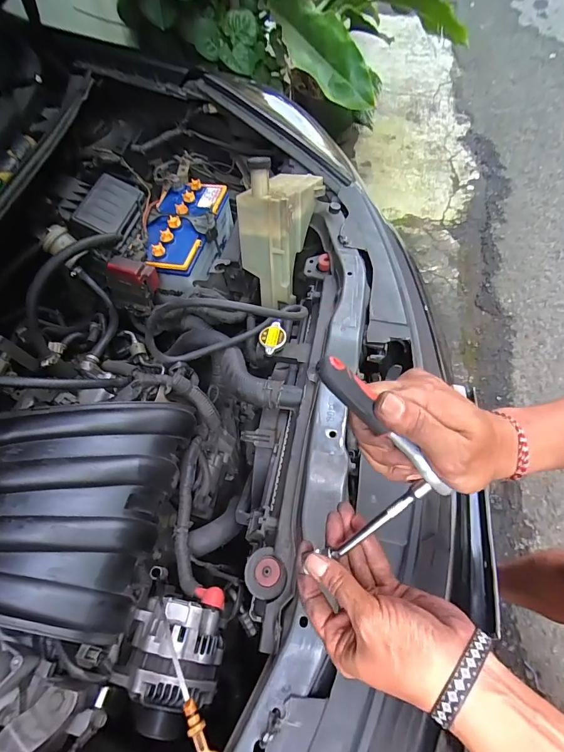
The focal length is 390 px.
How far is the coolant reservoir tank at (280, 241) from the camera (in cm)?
72.0
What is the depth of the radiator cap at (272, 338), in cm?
61.7
